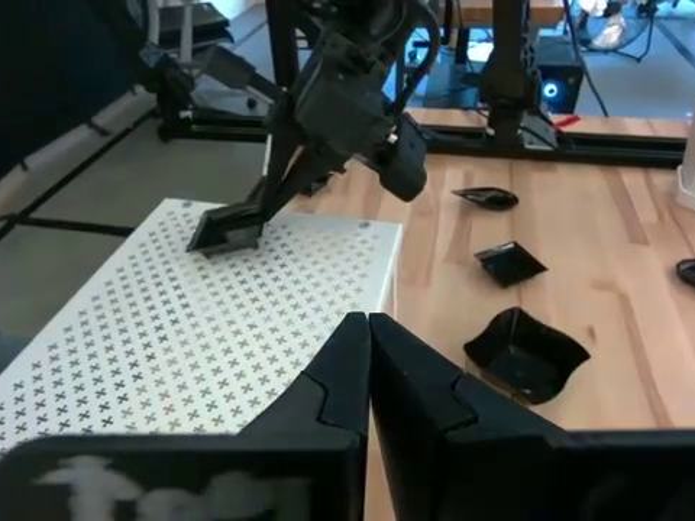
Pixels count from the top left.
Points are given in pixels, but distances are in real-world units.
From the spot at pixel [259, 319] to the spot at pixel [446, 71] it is 298.4 cm.
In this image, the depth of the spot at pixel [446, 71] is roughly 295.9 cm.
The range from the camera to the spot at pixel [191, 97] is 88.4 cm.
